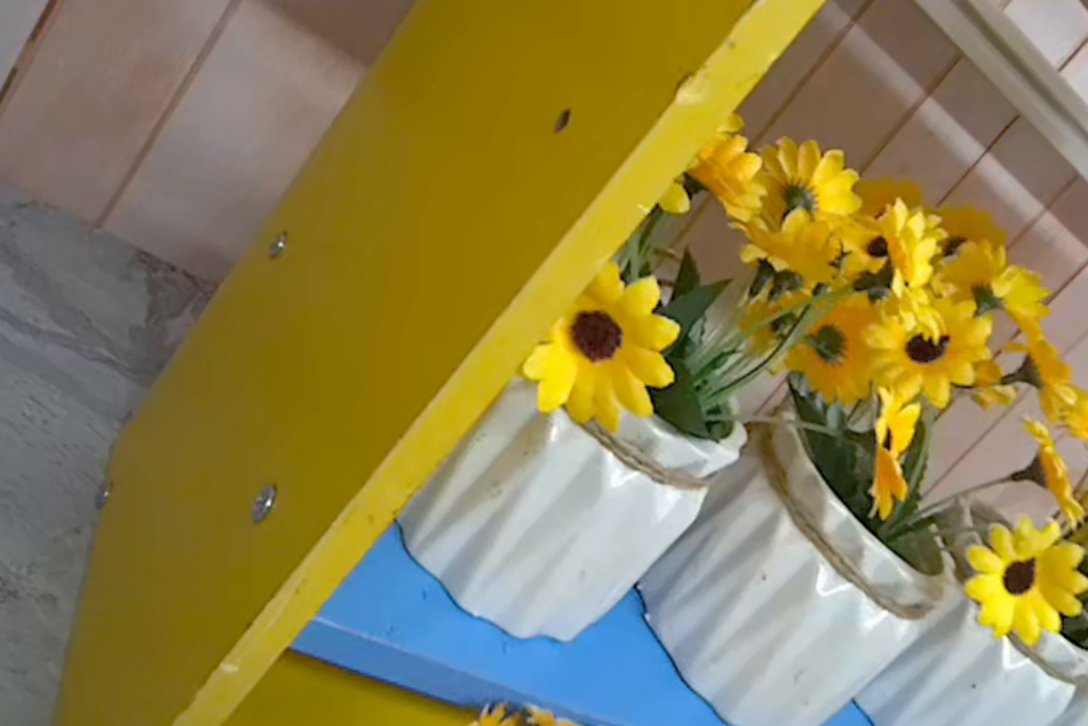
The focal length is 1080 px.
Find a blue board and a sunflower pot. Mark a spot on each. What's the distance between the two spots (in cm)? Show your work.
Blue board: at (391, 625), depth ≈ 28.9 cm
Sunflower pot: at (787, 606), depth ≈ 34.9 cm
Difference across the image ≈ 11.4 cm
Depth difference = 34.9 - 28.9 = 6.0 cm
Distance = sqrt(difference across the image^2 + depth difference^2) = sqrt(11.4^2 + 6.0^2) = 12.9 cm
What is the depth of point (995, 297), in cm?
38.1
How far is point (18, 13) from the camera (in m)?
0.50
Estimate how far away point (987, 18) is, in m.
0.62
